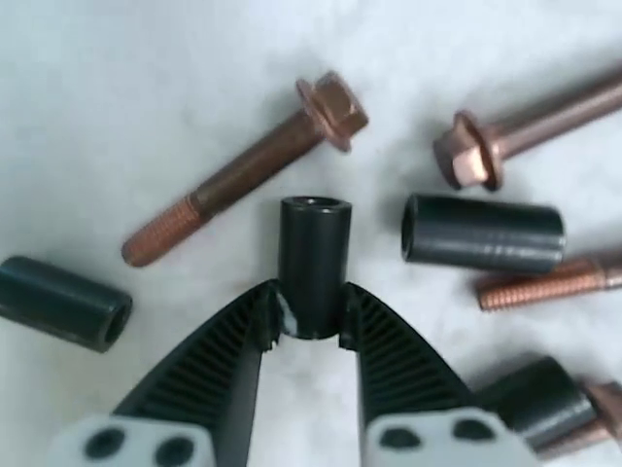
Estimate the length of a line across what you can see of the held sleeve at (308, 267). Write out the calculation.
Physical span ≈ 1.6 cm
Opposite edges: (278, 266), (345, 269)
Span in the image = √((345 - 278)² + (269 - 266)²) = 67 px
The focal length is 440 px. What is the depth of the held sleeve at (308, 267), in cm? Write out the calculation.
Distance from the camera = focal length · physical span / span in the image = 440 · 1.6 / 67 = 10.5 cm
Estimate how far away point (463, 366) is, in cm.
12.0
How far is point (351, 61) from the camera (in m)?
0.099
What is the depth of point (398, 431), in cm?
7.6
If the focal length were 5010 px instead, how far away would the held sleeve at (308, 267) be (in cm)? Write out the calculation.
Distance from the camera = focal length · physical span / span in the image = 5010 · 1.6 / 67 = 119.6 cm
